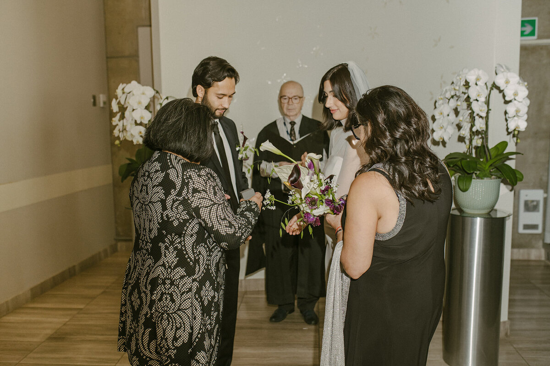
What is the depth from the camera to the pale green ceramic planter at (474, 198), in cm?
273.0
